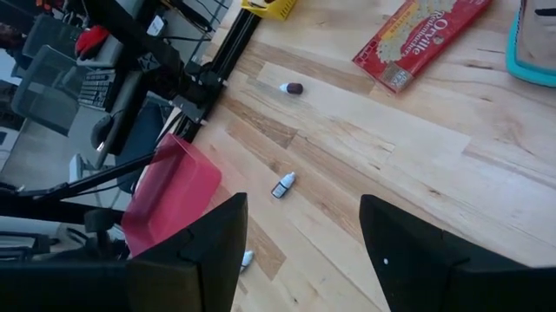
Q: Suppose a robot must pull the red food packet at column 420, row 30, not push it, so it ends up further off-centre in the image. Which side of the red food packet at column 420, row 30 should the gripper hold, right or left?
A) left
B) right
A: B) right
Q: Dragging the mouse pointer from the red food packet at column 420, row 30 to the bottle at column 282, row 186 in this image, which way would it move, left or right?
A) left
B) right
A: A) left
